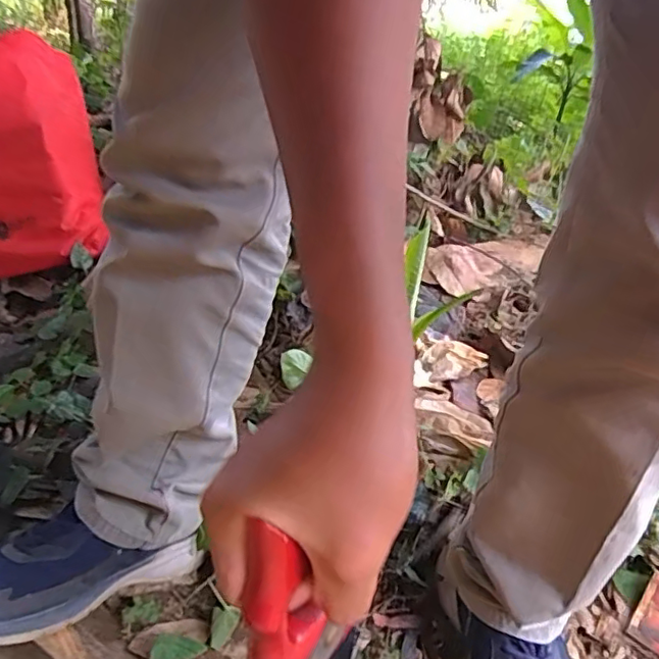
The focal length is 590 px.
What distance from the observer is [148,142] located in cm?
39.1

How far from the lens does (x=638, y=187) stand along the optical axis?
351 mm

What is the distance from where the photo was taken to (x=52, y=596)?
52.6cm

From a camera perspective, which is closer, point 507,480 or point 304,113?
point 304,113

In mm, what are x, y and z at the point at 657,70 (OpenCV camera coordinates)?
(183, -144, 337)

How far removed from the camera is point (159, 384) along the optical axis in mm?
486

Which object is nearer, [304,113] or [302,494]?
[302,494]

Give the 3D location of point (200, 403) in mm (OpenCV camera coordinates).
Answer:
(-112, 65, 513)

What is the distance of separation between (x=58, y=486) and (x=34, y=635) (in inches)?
9.05

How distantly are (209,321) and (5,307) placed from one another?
2.612 feet

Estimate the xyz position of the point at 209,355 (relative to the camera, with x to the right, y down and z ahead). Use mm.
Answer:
(-101, 22, 499)

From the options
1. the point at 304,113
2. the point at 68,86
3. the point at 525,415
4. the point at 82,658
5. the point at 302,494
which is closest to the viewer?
the point at 302,494

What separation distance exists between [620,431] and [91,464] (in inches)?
17.60

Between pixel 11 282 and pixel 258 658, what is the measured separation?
3.462 feet

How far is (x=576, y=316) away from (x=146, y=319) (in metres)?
0.318

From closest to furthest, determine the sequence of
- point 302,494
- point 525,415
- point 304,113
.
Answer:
1. point 302,494
2. point 304,113
3. point 525,415

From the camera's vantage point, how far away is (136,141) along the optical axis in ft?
1.299

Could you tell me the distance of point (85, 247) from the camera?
1.103m

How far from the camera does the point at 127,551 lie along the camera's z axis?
0.574 m

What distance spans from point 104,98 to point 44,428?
3.413 feet

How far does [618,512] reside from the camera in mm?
439

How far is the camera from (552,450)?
0.455 m
